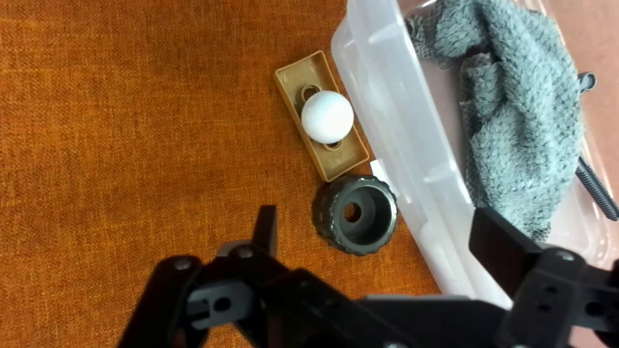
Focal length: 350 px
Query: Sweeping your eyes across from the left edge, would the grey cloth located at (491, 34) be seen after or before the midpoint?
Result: after
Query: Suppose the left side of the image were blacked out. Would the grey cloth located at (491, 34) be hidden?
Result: no
